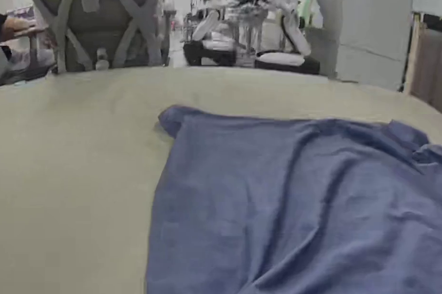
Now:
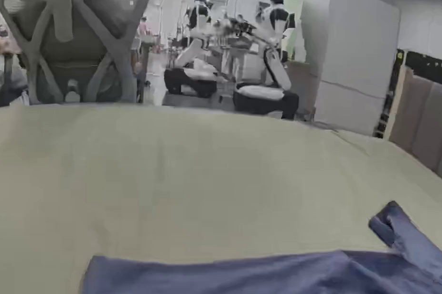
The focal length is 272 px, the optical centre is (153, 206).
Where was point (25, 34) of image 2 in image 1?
[51, 9]
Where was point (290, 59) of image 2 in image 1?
[308, 25]
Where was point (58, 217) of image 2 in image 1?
[113, 139]
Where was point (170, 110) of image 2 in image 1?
[197, 68]
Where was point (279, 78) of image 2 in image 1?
[298, 45]
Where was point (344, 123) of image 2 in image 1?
[366, 87]
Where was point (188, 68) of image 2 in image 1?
[206, 41]
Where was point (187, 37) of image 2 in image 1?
[203, 10]
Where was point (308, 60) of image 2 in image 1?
[325, 25]
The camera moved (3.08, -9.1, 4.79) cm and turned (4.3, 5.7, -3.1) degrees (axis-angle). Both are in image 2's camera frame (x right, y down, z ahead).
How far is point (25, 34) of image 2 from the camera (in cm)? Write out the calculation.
In image 1: (51, 9)
Lens distortion: too large to triangulate
Depth ≈ 76.4 cm
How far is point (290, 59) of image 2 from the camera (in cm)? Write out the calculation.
In image 1: (308, 25)
Lens distortion: too large to triangulate
Depth ≈ 275.8 cm
